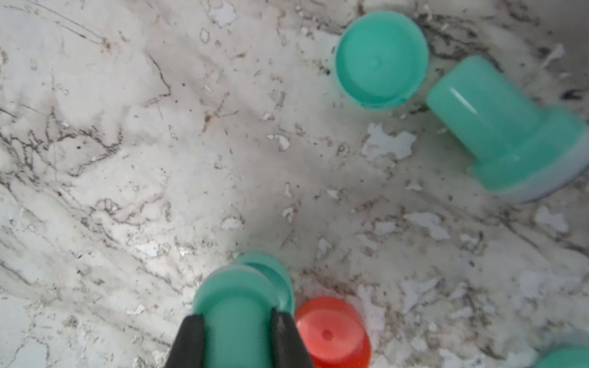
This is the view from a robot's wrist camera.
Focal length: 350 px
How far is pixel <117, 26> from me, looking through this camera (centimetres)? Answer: 10.9 cm
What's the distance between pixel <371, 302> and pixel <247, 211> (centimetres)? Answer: 5.1 cm
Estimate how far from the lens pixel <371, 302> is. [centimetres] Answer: 13.2 cm
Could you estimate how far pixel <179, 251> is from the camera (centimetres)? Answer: 12.8 cm
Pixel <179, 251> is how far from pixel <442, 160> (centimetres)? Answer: 9.5 cm
